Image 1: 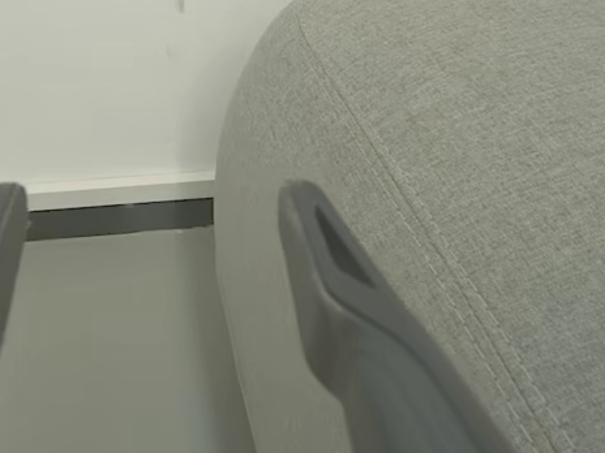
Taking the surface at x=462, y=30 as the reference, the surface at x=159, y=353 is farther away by 0.257 m.
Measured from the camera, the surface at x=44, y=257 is 0.615 m away.
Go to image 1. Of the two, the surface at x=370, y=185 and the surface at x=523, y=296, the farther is the surface at x=370, y=185.
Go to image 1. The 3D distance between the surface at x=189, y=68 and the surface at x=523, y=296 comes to 0.403 m.
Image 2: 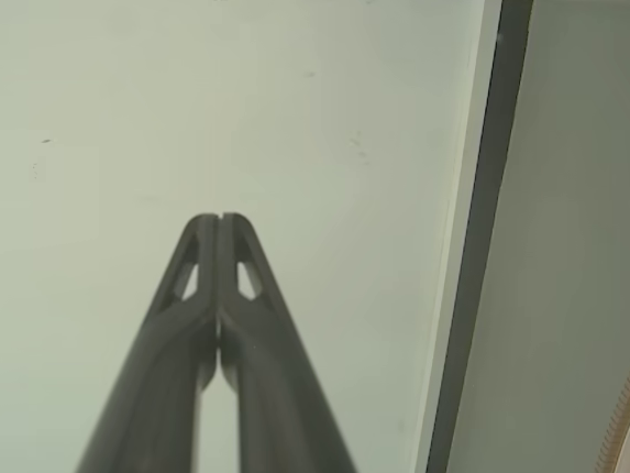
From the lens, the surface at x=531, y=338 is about 0.760 m away.
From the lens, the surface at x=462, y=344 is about 0.901 m away.
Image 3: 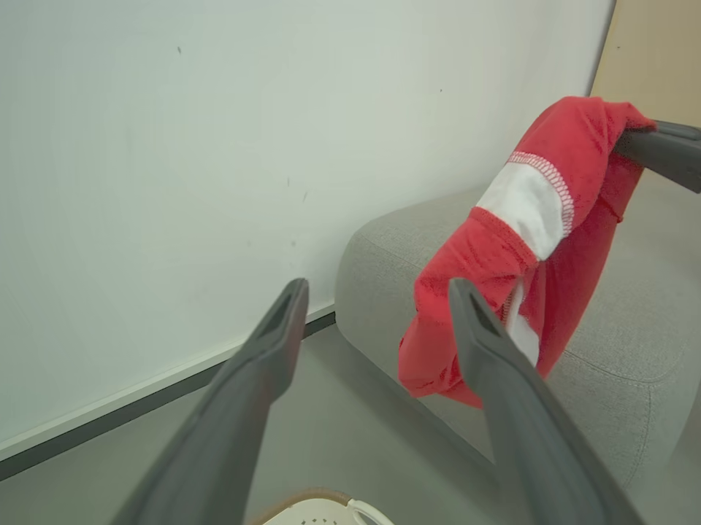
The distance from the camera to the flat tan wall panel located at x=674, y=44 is 1.011 m.
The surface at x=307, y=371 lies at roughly 0.773 m from the camera.
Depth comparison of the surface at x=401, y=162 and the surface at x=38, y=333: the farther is the surface at x=401, y=162.
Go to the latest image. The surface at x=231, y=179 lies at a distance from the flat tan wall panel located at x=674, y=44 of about 1.382 m.
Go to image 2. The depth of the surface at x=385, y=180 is 0.729 m.
